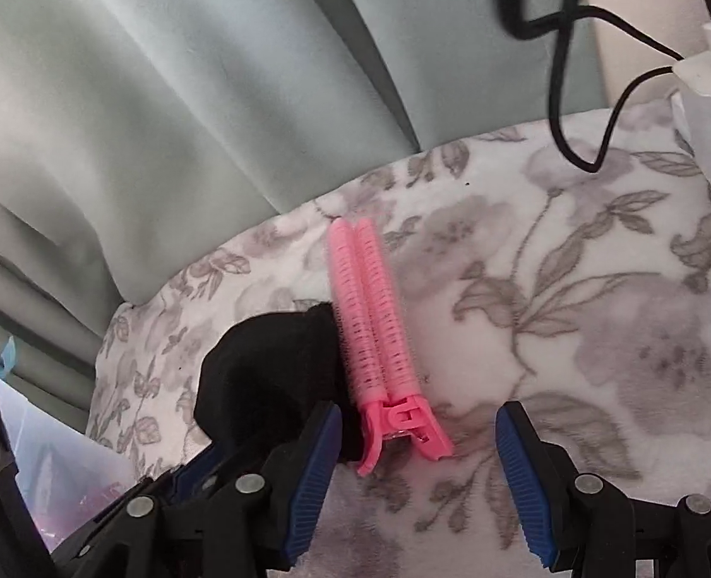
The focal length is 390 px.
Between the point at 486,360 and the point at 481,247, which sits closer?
the point at 486,360

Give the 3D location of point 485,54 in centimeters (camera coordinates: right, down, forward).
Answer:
(6.6, -13.1, 17.7)

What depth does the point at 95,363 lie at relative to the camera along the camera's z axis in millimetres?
449

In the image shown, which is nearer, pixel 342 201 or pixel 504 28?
pixel 504 28

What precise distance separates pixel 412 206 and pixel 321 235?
0.068 metres

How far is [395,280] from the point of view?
20.1cm

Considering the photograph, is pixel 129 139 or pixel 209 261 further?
pixel 209 261

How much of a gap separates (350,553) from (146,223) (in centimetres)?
29.7

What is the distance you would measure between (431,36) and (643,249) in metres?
0.147

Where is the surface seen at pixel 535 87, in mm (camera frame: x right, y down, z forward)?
(104, -124, 194)

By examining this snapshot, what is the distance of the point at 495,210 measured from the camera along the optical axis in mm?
190

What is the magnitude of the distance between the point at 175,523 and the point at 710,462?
0.153 m

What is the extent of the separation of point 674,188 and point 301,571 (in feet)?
0.810

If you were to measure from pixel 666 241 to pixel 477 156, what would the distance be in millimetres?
127

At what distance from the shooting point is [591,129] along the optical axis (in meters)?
0.185

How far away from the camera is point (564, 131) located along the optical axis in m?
0.196

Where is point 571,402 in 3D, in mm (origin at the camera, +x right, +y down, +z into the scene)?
(75, 40, 117)

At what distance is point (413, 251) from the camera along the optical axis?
206 mm

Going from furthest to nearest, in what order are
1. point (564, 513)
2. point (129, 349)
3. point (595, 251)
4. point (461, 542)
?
1. point (129, 349)
2. point (595, 251)
3. point (461, 542)
4. point (564, 513)

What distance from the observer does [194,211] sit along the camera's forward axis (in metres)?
0.298

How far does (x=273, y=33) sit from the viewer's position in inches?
6.38

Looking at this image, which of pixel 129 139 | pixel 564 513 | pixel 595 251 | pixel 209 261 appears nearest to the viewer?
pixel 564 513

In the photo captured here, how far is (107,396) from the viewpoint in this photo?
0.357 m
